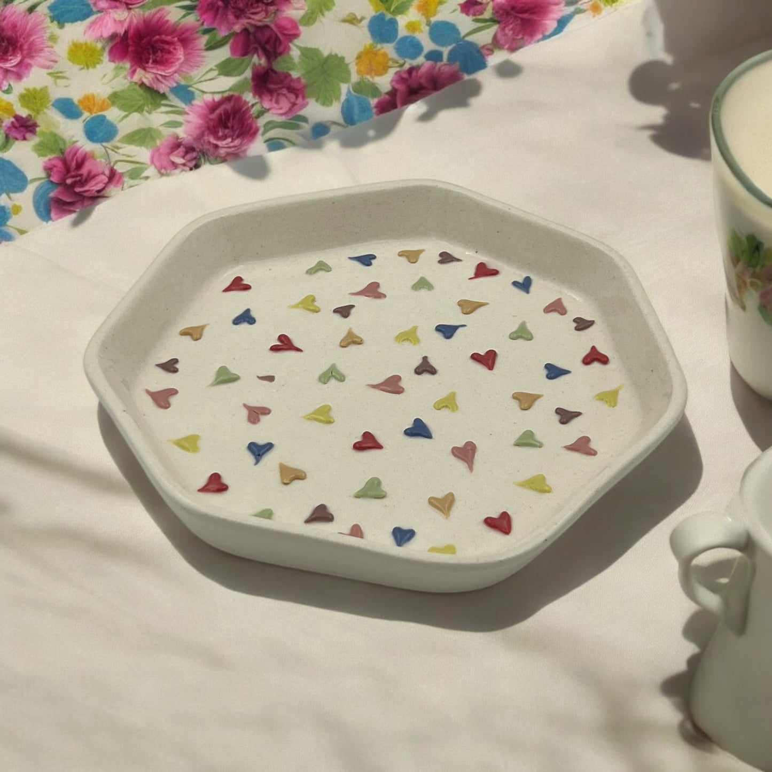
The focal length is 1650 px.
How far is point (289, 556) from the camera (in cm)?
61.2
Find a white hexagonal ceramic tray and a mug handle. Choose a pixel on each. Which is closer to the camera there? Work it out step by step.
White hexagonal ceramic tray: pixel (373, 362), depth ≈ 68.8 cm
Mug handle: pixel (701, 543), depth ≈ 51.9 cm
Compare the depths: 51.9 < 68.8
Answer: mug handle
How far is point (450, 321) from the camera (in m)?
0.704
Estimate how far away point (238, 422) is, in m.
0.662
